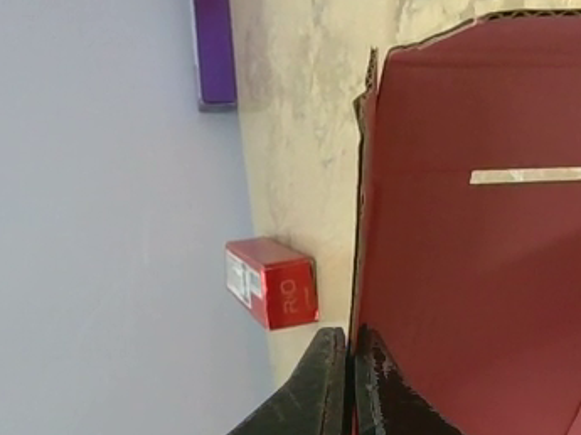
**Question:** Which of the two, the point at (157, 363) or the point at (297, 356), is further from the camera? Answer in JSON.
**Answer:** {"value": "point at (157, 363)"}

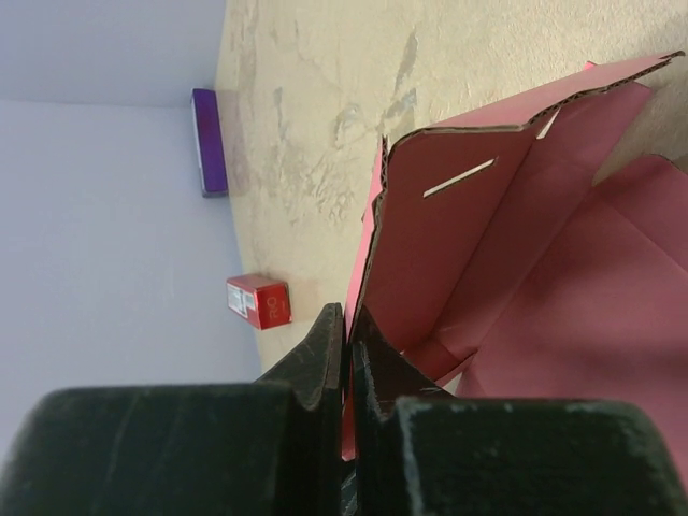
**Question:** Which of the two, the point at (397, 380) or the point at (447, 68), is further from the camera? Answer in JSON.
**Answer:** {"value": "point at (447, 68)"}

